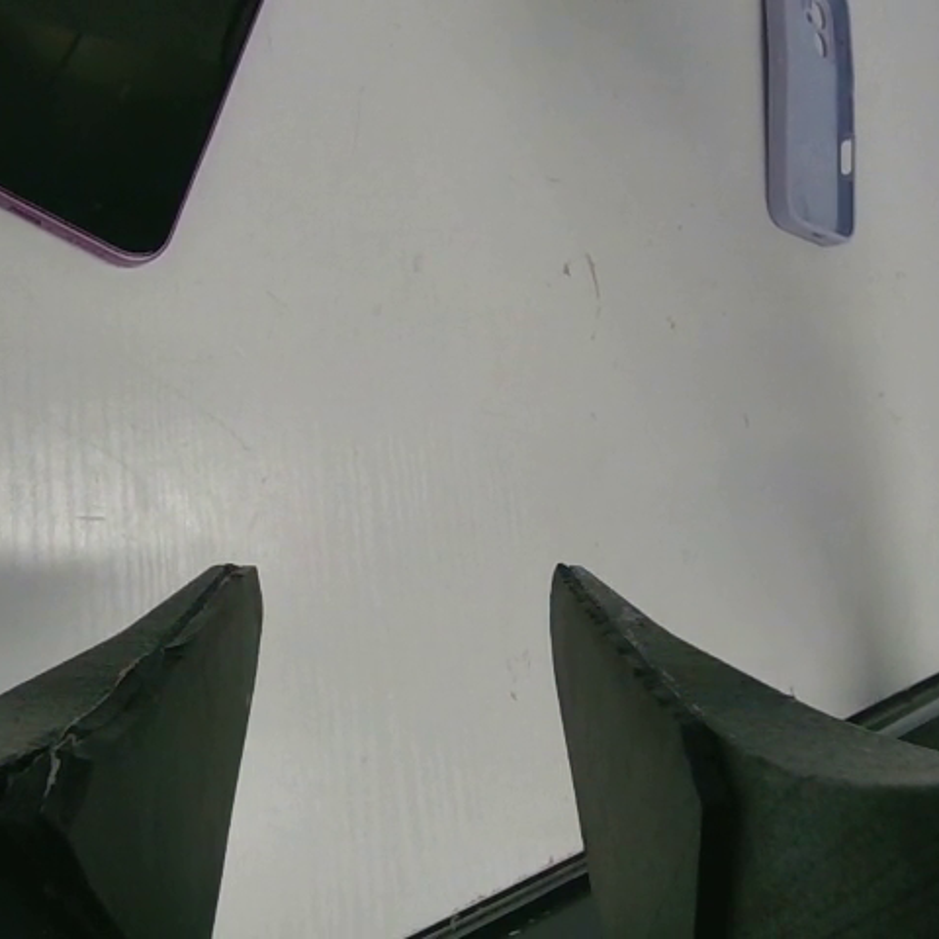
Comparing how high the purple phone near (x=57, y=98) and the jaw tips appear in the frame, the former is higher.
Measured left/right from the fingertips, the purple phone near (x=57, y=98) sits 3.6 inches left.
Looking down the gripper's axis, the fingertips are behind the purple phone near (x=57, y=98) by 5.3 inches.
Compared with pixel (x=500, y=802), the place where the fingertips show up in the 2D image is higher.
